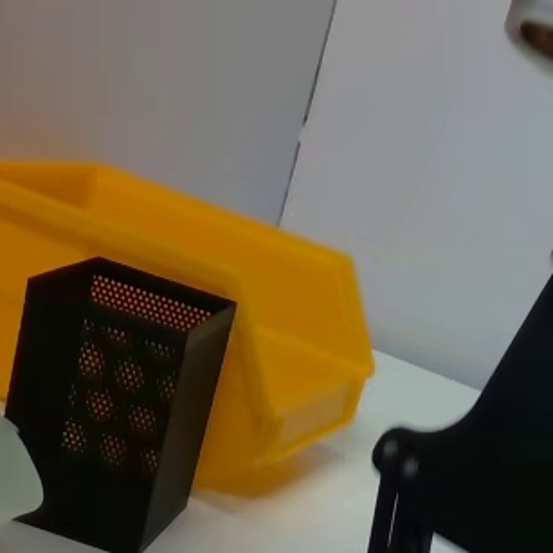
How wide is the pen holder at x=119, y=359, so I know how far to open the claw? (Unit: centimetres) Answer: 9.1 centimetres
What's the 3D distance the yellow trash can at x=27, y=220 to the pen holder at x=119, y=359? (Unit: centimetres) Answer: 14.9 centimetres
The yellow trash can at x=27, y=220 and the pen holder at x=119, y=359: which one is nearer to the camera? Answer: the pen holder
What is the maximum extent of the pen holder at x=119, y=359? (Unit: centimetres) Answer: 12.9 centimetres
